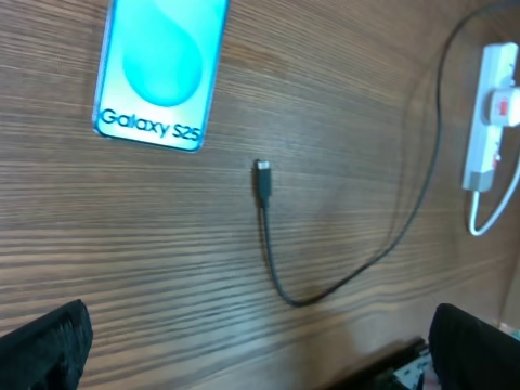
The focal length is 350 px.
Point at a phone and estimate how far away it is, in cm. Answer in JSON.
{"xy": [163, 34], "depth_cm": 21.2}
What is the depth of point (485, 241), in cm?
64.1
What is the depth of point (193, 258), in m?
0.273
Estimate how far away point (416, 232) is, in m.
0.476
